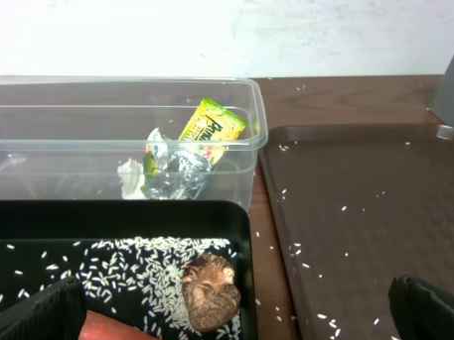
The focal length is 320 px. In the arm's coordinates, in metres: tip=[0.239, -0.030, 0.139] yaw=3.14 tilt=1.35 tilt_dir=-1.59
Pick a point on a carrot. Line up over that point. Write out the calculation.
Carrot: pixel (110, 338)
Going straight down, the gripper lands: below the image
Error right in the image ≈ -0.074 m
Error up in the image ≈ 0.041 m
Image right, in the arm's axes = (cos(yaw), sin(yaw)) = (cos(3.14), sin(3.14)) = (-1.000, 0.002)
Image up, in the arm's axes = (-sin(yaw), cos(yaw)) = (-0.002, -1.000)
Move = error right * image right + error up * image up = -0.074 * (-1.000, 0.002) + 0.041 * (-0.002, -1.000) = (0.074, -0.041) m
Target = tip + move = (0.239, -0.030) + (0.074, -0.041) = (0.313, -0.071) m
Distance to move = sqrt(0.074^2 + (-0.041)^2) = 0.085 m
Lined up to begin with (within 0.02 m)? 0.085 >= 0.02, so no
